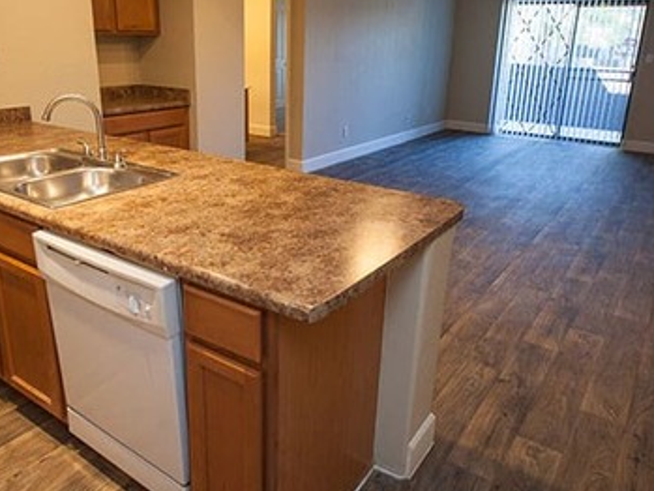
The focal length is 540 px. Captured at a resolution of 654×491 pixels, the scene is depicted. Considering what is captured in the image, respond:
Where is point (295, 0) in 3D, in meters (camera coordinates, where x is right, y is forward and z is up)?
(-0.31, 4.91, 2.35)

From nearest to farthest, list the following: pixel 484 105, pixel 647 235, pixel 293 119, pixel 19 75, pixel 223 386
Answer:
pixel 223 386, pixel 19 75, pixel 647 235, pixel 293 119, pixel 484 105

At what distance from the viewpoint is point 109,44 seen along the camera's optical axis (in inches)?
153

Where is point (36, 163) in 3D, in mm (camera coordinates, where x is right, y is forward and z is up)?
(-1255, 2231, 355)

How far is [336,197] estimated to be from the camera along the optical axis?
5.66 ft

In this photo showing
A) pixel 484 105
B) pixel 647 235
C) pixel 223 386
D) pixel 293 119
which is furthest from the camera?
pixel 484 105

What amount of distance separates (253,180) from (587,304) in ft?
6.88

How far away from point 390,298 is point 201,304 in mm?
597

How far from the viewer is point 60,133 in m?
2.63

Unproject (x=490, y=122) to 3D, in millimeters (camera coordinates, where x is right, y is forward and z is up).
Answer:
(2455, 8071, 1885)

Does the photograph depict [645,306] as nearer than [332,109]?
Yes

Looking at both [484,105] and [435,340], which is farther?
[484,105]

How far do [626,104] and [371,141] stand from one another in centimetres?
352

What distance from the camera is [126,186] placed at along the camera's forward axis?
198 centimetres

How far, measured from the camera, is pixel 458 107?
824 cm

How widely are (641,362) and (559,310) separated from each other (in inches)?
19.7

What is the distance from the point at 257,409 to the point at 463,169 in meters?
5.06

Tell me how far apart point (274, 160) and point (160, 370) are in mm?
4717

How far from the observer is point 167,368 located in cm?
136

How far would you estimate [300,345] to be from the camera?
1.25 meters

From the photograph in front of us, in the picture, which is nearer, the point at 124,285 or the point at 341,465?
the point at 124,285

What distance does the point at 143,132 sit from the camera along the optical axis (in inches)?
144

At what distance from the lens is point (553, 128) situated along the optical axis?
782 cm
